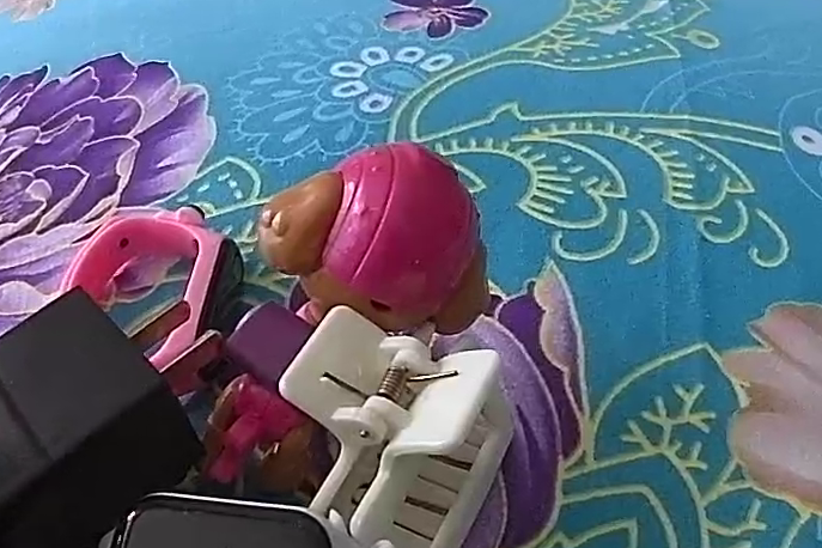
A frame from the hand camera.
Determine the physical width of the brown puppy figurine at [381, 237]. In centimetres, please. 3.7 centimetres
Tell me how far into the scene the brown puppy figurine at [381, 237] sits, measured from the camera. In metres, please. 0.130 metres
